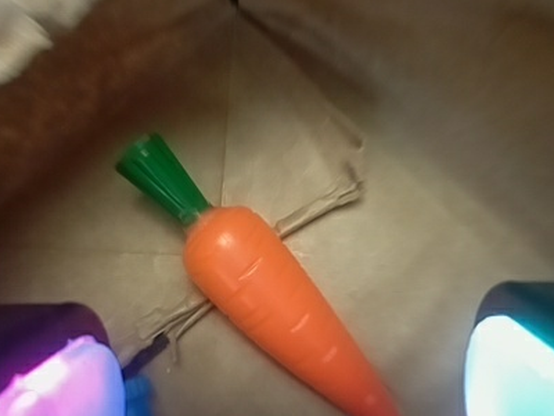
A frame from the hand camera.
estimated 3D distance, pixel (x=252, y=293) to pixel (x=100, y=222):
7.1 cm
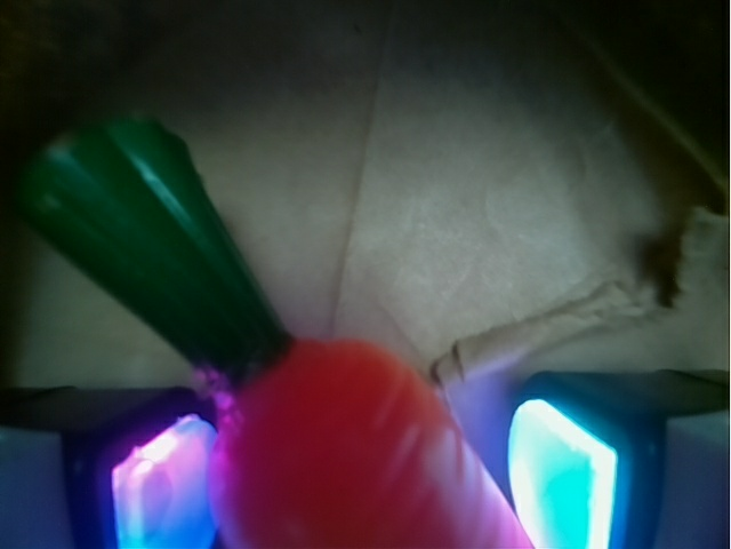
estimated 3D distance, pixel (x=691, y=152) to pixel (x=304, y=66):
8.1 cm
